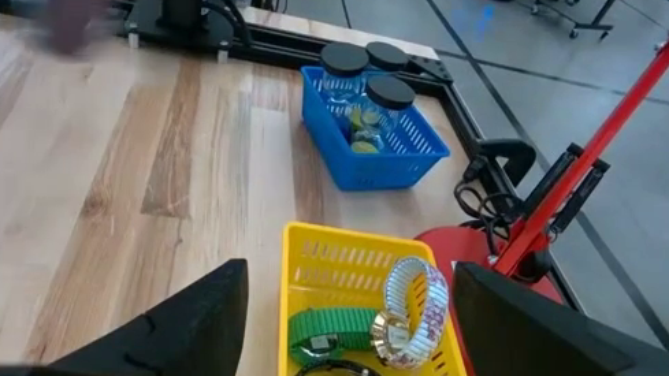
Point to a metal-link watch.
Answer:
(413, 313)

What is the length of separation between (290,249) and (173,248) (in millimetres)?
95

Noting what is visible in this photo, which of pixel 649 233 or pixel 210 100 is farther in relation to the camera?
pixel 649 233

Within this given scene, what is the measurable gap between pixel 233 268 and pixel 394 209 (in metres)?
0.359

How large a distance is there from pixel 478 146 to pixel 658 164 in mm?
2880

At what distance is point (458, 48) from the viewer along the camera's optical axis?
3.204 meters

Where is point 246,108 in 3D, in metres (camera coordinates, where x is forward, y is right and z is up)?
(0.503, -0.100, 0.090)

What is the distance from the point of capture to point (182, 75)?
1.686 ft

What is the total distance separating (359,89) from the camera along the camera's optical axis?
43.9cm

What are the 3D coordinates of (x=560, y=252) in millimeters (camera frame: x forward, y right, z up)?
(1909, 947, -272)

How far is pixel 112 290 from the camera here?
0.976 feet

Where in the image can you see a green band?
(330, 327)

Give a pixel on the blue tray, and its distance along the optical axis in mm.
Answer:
[367,127], 450 mm

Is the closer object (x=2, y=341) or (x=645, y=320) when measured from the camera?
(x=2, y=341)

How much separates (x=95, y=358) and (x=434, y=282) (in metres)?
0.257

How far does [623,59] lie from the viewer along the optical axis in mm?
4063

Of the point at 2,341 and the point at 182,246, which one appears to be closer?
the point at 2,341

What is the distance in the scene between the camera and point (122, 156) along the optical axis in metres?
0.393

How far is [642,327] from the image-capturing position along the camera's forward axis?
1.714 meters

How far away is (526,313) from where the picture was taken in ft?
0.256
